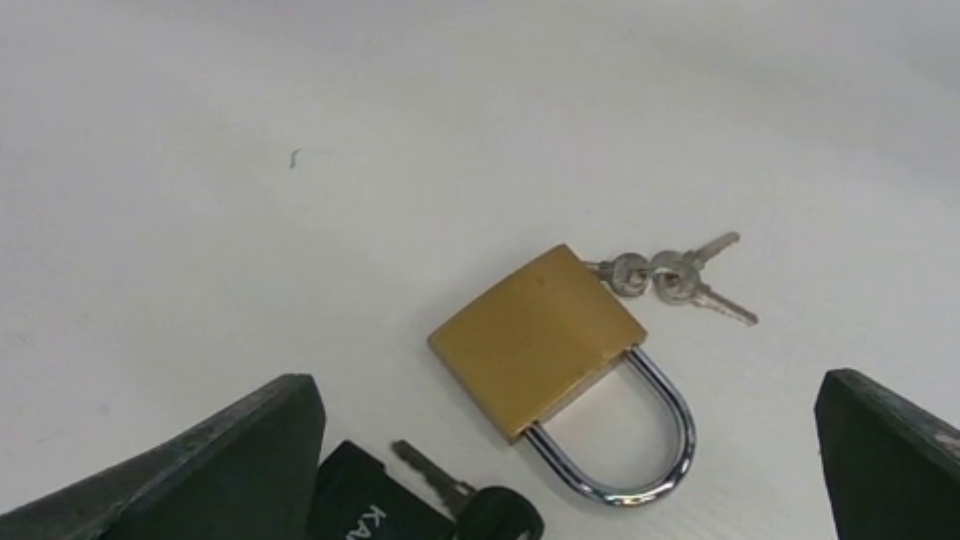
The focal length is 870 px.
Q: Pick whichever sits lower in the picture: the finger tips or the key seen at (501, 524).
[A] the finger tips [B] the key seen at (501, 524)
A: B
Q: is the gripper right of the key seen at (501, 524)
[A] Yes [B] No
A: A
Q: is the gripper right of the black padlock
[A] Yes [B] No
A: A
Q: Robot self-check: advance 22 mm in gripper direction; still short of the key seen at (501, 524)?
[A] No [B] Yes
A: B
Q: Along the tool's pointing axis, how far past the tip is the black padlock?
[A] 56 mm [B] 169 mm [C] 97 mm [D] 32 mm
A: D
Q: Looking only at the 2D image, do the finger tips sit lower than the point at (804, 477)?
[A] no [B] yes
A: A
